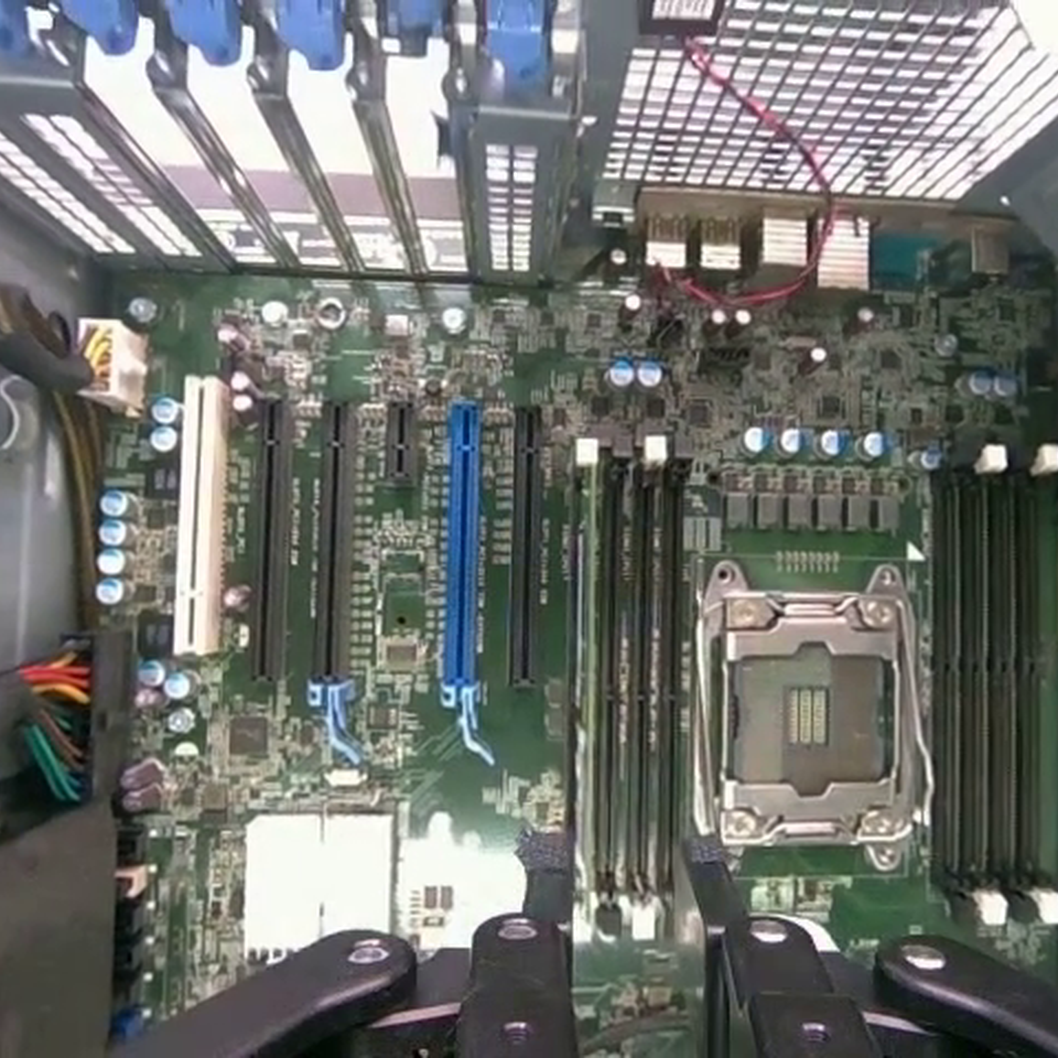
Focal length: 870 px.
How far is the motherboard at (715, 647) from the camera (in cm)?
29.2
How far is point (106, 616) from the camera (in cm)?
27.5
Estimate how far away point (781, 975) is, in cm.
9.8
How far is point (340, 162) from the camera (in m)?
0.21
